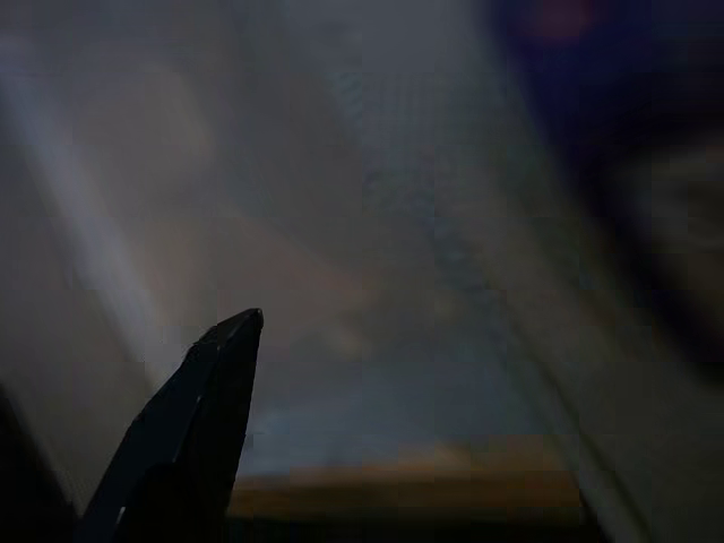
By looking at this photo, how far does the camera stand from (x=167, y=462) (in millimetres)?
65

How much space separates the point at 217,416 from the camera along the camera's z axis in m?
0.079

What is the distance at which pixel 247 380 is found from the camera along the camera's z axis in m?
0.094

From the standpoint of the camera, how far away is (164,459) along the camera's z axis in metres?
0.065

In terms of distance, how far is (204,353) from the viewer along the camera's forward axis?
0.085m

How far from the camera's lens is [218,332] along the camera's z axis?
9.5 cm

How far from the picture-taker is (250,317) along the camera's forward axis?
104 mm
